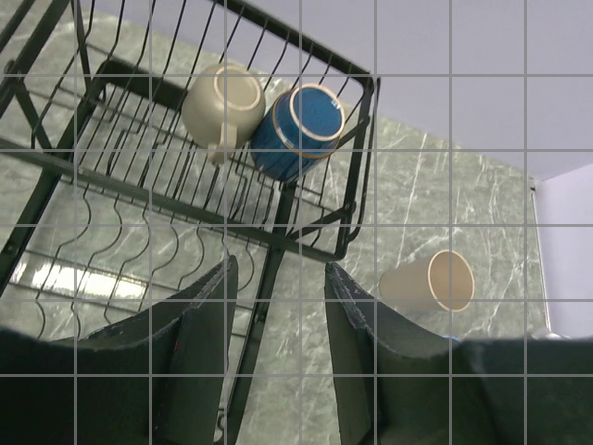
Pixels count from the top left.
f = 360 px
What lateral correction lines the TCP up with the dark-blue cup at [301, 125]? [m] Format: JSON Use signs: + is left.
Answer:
{"left_m": -0.009}
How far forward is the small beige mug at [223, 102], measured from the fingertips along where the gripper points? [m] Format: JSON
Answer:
{"result_m": 0.171}
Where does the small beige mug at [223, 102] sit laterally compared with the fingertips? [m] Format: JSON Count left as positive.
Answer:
{"left_m": 0.053}
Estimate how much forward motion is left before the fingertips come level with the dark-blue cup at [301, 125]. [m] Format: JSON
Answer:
{"result_m": 0.156}
